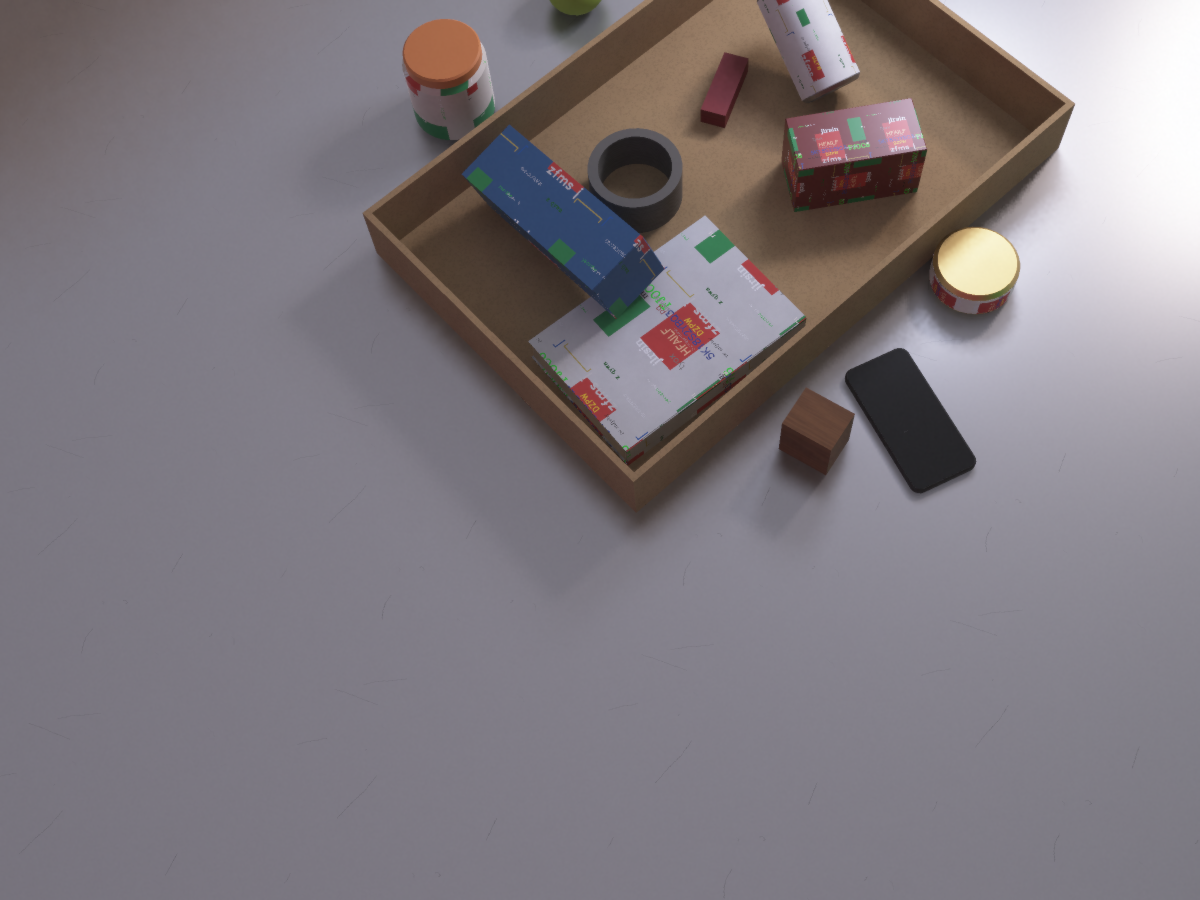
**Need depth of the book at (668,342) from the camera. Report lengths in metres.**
1.45

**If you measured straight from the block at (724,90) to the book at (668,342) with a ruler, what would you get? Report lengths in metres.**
0.32

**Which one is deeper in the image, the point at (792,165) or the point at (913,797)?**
point at (792,165)

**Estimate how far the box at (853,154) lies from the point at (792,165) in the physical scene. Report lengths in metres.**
0.06

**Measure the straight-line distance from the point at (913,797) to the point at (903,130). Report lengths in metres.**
0.65

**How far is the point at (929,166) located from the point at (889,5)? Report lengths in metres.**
0.20

